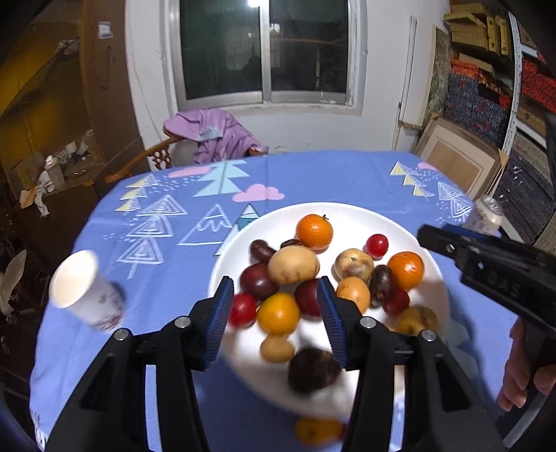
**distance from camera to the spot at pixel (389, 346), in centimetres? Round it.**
6 cm

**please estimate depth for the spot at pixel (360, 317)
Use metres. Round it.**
0.08 m

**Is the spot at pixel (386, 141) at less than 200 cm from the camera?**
yes

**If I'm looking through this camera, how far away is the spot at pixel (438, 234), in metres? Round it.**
0.12 m

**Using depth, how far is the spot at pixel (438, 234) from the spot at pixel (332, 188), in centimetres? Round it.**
27 cm

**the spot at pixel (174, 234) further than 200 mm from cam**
yes

